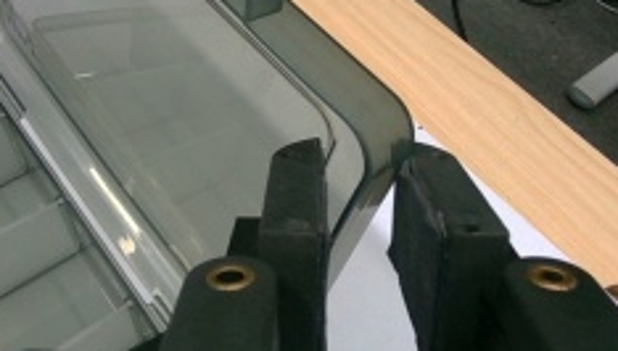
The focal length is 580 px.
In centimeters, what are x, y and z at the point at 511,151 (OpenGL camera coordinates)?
(12.1, 1.4, -34.2)

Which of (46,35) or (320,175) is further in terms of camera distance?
(46,35)

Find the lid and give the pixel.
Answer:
(149, 88)

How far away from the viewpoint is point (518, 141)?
0.348 metres

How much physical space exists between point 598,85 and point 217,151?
134.0 centimetres

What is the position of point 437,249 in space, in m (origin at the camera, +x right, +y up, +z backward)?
(0.017, -0.010, -0.077)

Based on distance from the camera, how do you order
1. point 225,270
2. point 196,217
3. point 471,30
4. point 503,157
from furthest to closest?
point 471,30
point 503,157
point 196,217
point 225,270

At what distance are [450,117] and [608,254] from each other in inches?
4.58

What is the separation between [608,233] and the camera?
32.0cm

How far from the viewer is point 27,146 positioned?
23.0cm

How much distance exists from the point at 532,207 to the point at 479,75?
100mm

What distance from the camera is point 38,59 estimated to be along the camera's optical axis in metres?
0.239

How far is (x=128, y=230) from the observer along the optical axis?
21.6 cm

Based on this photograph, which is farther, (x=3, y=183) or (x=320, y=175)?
(x=3, y=183)

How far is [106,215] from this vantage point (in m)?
0.218

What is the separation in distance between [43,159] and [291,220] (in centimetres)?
17.6

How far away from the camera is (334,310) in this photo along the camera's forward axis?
0.813ft

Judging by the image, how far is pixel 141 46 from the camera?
181 mm
